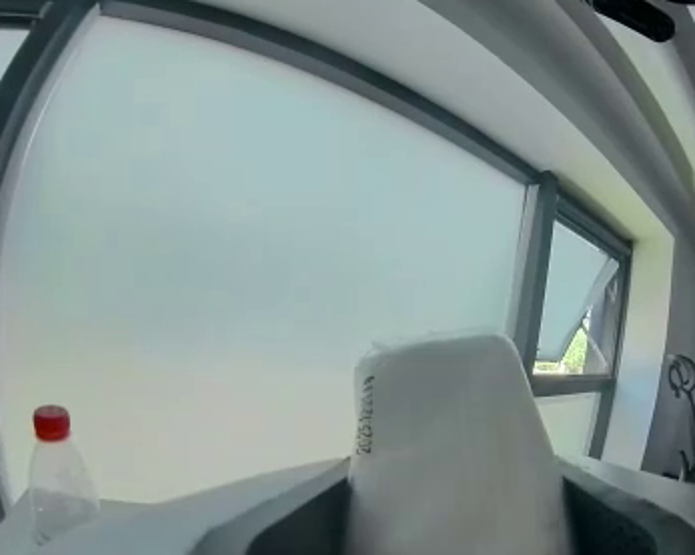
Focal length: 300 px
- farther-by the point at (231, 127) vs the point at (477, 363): 27.0 in
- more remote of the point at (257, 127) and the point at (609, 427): the point at (609, 427)
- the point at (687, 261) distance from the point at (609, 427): 50.4 in
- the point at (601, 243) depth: 47.6 in
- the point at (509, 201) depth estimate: 42.4 in
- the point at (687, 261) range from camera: 45.7 in
